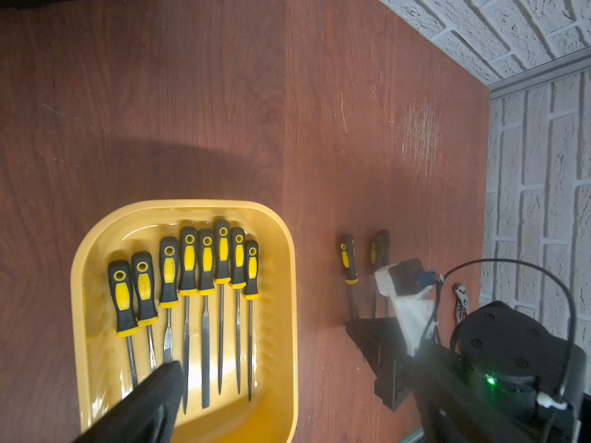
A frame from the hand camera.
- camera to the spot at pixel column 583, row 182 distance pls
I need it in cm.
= 52.2
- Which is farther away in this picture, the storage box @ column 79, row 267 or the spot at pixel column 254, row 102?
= spot at pixel column 254, row 102
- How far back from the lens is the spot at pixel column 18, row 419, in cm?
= 19.3
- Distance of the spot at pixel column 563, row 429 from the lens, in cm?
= 16.7
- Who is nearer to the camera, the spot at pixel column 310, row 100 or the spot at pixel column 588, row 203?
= spot at pixel column 310, row 100
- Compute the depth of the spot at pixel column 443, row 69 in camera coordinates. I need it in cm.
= 50.9
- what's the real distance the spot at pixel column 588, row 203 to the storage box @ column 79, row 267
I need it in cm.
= 84.2
